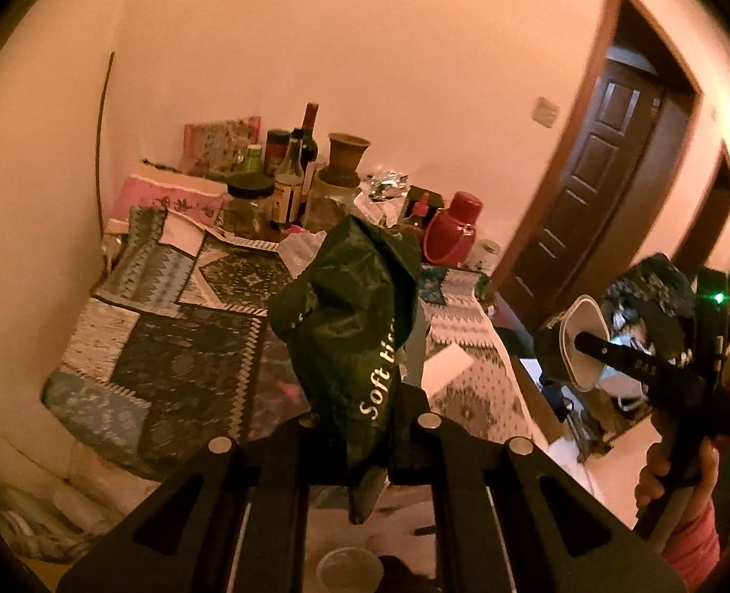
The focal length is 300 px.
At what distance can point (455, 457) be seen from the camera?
6.4 centimetres

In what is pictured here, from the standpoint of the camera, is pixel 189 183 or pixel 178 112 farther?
pixel 178 112

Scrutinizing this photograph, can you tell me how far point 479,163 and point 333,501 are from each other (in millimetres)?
906

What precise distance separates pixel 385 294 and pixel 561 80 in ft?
3.358

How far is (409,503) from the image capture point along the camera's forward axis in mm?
287

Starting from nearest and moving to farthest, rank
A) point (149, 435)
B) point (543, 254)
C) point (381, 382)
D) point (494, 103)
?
point (381, 382), point (149, 435), point (494, 103), point (543, 254)

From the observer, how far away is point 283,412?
0.334 meters

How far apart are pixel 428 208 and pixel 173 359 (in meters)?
0.535

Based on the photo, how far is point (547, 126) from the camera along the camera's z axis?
689mm

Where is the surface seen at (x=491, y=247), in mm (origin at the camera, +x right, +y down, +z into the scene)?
(430, -164, 932)

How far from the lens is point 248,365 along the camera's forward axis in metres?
0.368

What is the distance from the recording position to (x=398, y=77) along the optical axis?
0.612 m

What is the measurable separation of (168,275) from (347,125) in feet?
1.912

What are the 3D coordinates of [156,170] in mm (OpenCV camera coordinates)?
(-460, -271, 484)

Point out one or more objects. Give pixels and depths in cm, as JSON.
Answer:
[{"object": "cloth-covered table", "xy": [179, 364], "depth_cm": 33.3}, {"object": "crumpled dark green tissue packet", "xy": [352, 325], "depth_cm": 8.0}]

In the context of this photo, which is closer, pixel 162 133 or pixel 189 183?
pixel 189 183

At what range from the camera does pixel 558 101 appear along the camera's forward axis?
62.5 centimetres

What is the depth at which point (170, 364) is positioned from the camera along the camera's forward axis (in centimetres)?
32.8
